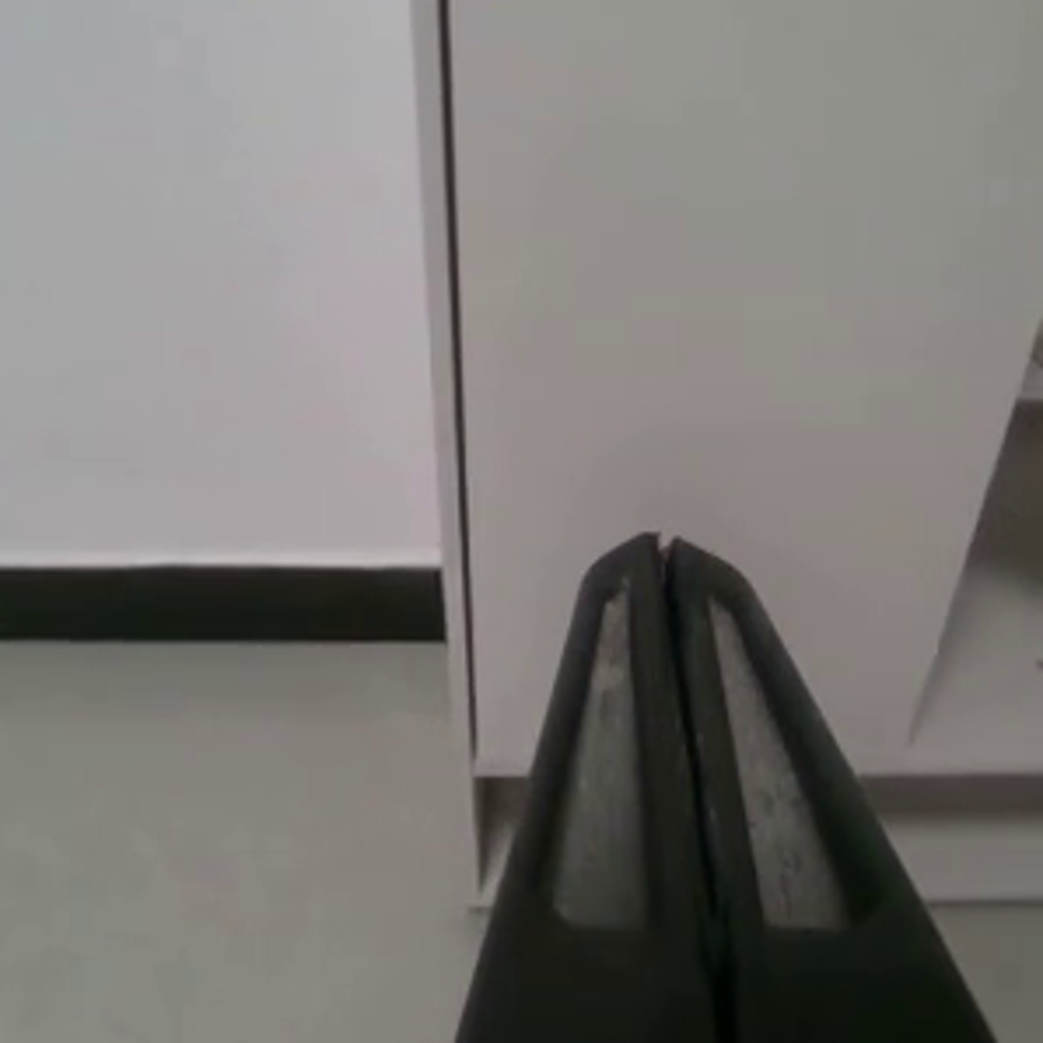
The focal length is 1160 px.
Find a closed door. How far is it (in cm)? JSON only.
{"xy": [785, 299], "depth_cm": 45.8}
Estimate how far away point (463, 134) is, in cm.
40.5
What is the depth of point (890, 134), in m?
0.420
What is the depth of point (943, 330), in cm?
47.4
